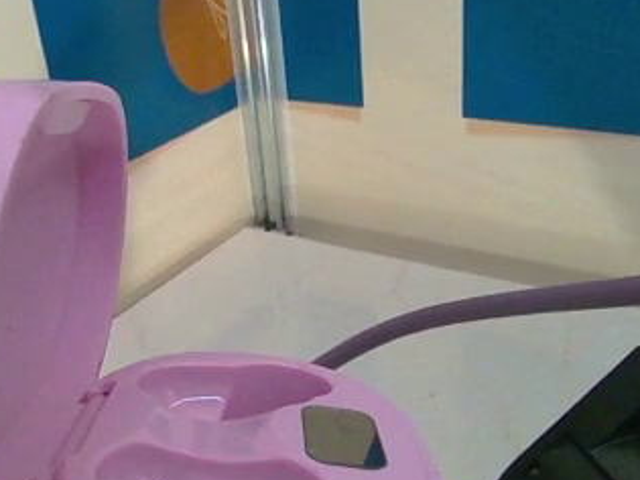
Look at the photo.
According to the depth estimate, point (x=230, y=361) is 106 millimeters from the camera.
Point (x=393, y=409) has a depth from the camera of 97 millimeters.
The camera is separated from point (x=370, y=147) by 877 millimeters.
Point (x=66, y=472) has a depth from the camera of 72 millimeters.
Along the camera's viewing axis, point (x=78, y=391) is 93 millimeters out.
